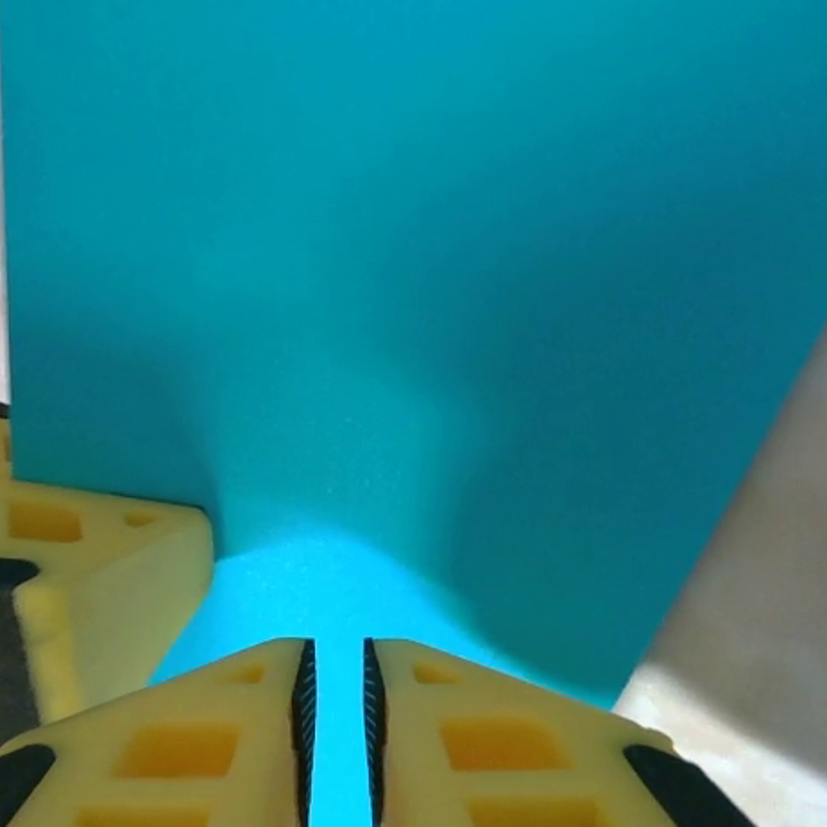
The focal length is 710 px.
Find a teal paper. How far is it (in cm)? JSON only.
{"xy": [450, 271], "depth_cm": 8.9}
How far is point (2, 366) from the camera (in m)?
0.209
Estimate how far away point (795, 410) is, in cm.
7.4
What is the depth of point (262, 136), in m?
0.091
